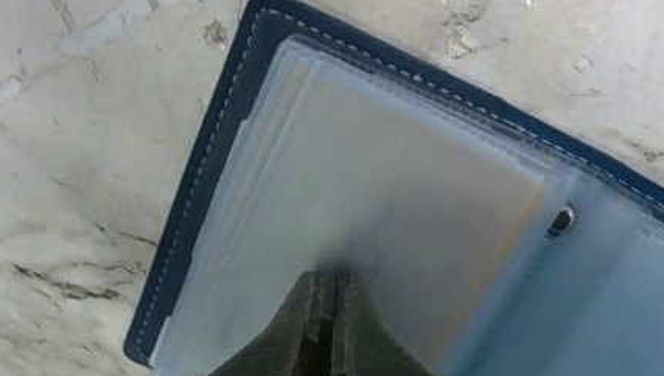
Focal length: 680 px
1. What's the distance from my viewpoint to the point at (x=58, y=255)?
7.1 inches
2. Let me know the depth of the point at (x=34, y=282).
7.3 inches
3. What is the distance between the camera and the point at (x=123, y=129)?
6.5 inches
4. Please report how much more distance separates the camera from the point at (x=5, y=277) than from the point at (x=422, y=131).
1.7 inches
5. Are the camera and the point at (x=378, y=86) separated by more than 4 inches? Reply YES or NO.
YES
6. What's the range from the camera to the point at (x=248, y=204)?
6.3 inches
